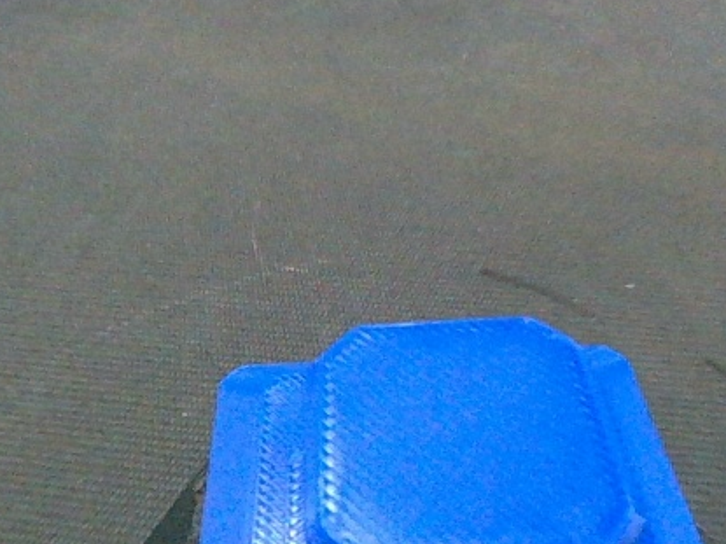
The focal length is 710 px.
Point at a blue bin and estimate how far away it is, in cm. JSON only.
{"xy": [450, 527], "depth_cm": 5.7}
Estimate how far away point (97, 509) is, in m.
0.181
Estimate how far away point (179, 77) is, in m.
0.339
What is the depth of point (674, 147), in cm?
28.2
